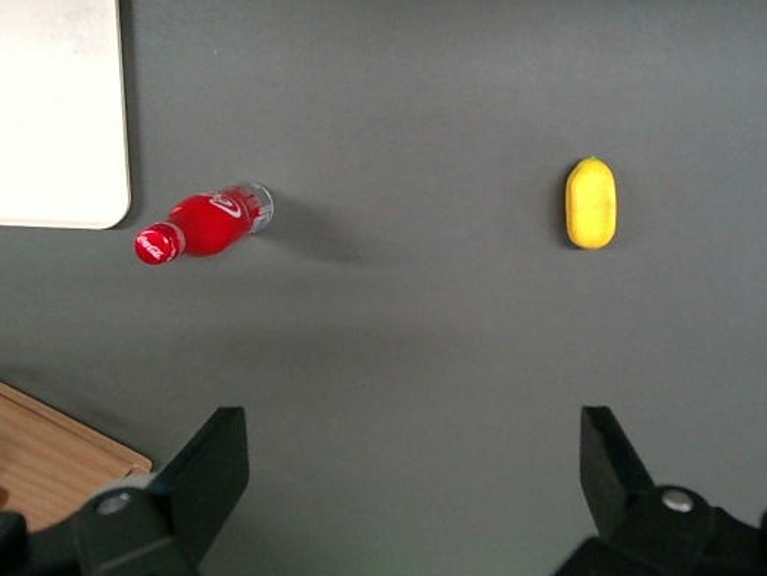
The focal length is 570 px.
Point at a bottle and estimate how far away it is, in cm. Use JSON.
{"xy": [200, 223], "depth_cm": 44.7}
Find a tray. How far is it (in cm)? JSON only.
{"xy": [39, 92], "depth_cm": 55.9}
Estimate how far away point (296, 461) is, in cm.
62.7
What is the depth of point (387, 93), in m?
0.56
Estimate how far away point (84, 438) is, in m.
0.60
